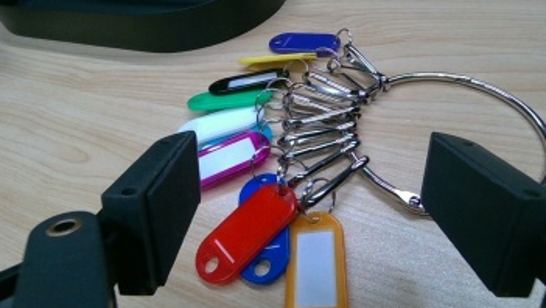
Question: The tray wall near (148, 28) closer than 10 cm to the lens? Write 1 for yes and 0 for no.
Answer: 0

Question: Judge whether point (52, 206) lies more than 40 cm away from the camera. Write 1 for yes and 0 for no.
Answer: 0

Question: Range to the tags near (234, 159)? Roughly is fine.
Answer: About 16 cm.

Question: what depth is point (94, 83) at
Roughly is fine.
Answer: About 23 cm.

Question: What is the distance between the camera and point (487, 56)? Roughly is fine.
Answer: About 18 cm.

